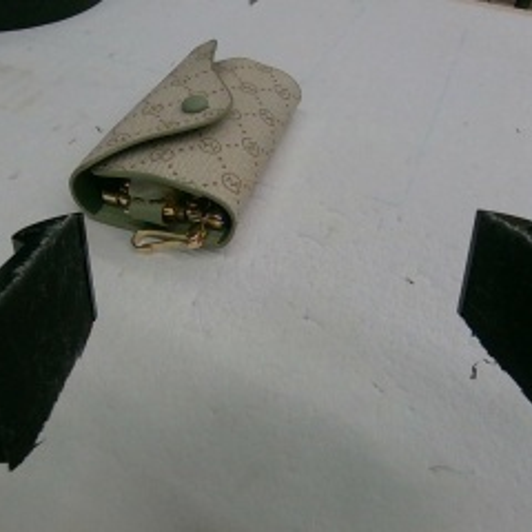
Query: I'd like the distance from the camera to the beige patterned key pouch at (x=191, y=138). In millimetres, please.
Result: 178
Query: Compared to 100 mm, is the beige patterned key pouch at (x=191, y=138) wider? Yes or no?
Result: no
